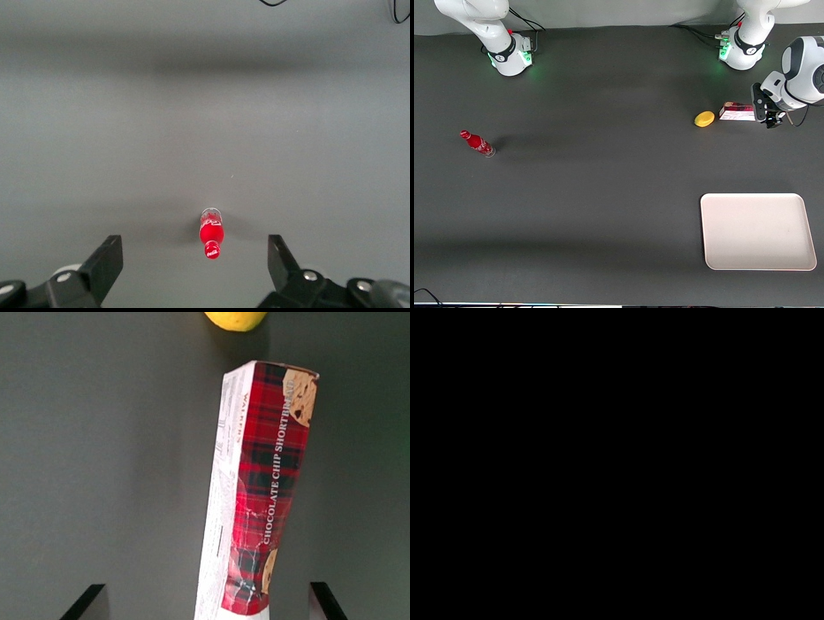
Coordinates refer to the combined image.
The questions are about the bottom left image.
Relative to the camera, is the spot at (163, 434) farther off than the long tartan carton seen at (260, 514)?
yes

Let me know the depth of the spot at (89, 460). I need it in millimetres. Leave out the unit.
258

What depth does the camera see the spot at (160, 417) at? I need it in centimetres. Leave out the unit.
26.3

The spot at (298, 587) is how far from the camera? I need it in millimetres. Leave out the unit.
316

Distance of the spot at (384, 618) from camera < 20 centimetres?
no

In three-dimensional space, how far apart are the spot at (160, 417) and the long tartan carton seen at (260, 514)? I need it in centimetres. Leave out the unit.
11.8

